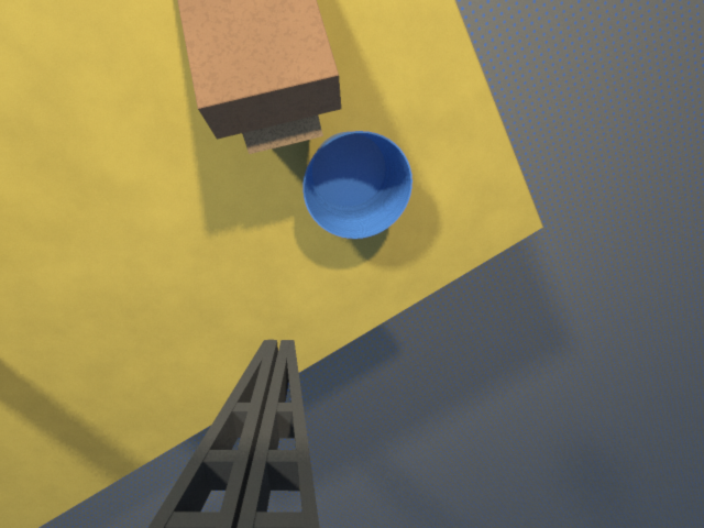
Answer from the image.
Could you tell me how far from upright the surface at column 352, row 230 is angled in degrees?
11
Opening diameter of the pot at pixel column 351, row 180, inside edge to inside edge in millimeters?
98
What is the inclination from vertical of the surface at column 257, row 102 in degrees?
45
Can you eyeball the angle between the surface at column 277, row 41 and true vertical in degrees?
45
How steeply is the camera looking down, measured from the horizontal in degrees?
60
